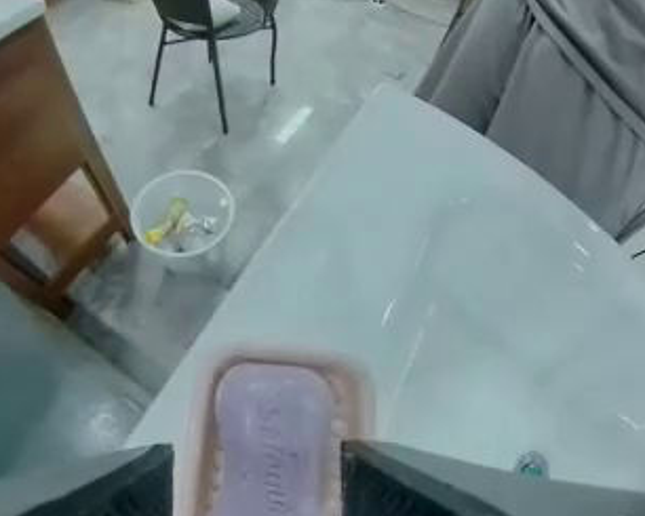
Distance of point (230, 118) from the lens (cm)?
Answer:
roughly 132.9 centimeters
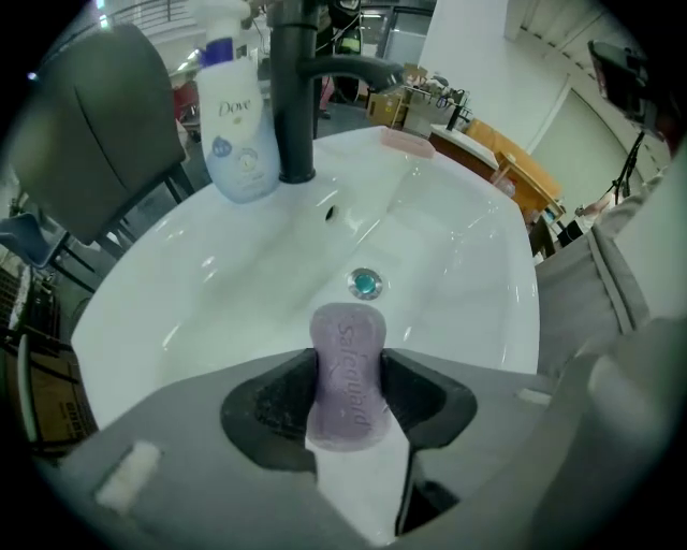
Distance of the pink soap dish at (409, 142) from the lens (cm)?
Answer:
roughly 28.9 centimeters
